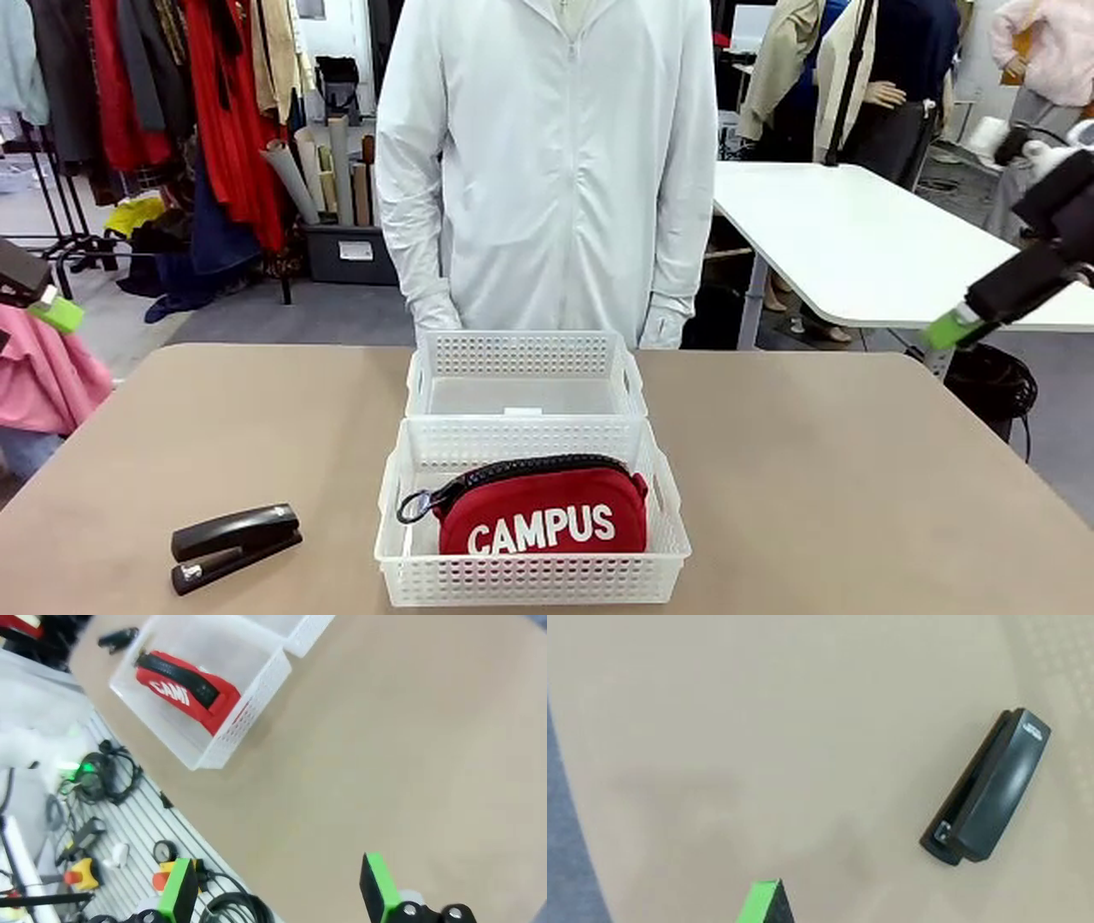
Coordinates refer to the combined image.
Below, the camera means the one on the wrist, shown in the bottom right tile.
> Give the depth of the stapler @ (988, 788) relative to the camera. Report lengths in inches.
14.8
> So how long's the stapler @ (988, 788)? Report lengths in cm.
12.0
